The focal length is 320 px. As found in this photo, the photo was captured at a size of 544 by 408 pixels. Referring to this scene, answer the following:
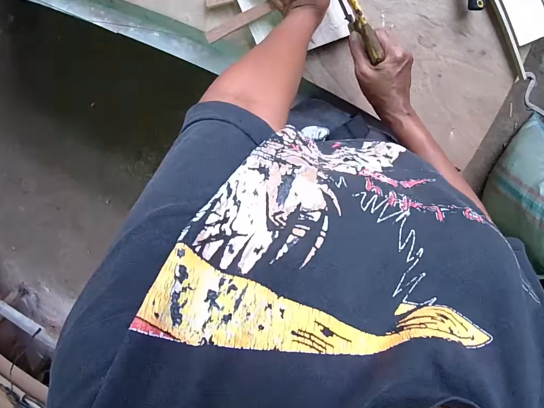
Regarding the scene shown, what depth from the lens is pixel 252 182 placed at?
183mm

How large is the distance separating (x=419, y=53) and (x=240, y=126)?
0.37m

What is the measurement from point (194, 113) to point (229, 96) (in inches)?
1.19

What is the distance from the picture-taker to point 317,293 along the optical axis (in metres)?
0.15

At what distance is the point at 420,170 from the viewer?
26.0cm

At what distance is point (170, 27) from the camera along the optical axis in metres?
0.46

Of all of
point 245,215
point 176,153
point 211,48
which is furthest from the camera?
point 211,48

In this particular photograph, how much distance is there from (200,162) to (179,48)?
0.39 metres

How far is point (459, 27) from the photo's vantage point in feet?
1.30

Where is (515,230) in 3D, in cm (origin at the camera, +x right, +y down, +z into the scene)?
(90.7, 11.7, 95.9)

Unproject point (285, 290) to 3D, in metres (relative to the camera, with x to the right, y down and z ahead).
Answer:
(0.006, 0.040, 0.145)

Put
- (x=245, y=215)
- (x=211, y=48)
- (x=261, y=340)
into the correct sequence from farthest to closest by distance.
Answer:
(x=211, y=48), (x=245, y=215), (x=261, y=340)

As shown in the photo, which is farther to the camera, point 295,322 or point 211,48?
point 211,48

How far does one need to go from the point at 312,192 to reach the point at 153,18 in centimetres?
47.8

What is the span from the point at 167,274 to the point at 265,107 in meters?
0.15

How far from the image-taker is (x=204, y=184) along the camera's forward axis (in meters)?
0.18

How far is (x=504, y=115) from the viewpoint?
1.15 metres

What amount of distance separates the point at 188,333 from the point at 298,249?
66 millimetres

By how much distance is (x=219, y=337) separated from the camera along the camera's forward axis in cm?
12.7

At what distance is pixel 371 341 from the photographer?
5.83 inches

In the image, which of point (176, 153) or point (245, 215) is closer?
point (245, 215)

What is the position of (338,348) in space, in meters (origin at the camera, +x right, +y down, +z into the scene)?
(0.030, 0.070, 0.142)
